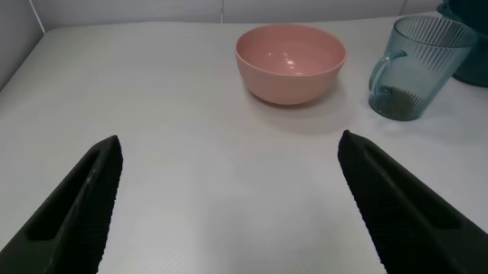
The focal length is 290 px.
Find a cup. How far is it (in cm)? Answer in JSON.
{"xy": [398, 89], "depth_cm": 35.0}
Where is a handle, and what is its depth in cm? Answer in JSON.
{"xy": [392, 55], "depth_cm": 32.6}
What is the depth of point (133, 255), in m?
0.266
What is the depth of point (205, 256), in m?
0.264
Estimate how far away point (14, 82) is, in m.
0.487
